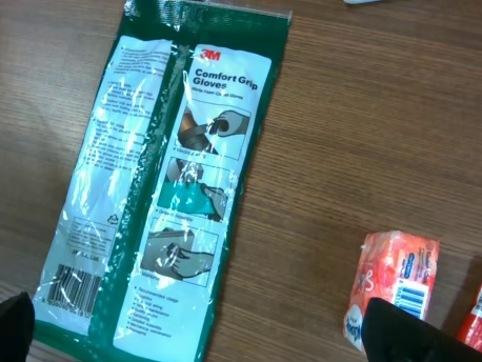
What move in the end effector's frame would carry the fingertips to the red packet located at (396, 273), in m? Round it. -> Right: 0.11 meters; down: 0.05 meters; forward: 0.08 meters
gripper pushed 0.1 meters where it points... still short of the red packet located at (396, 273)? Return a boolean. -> False
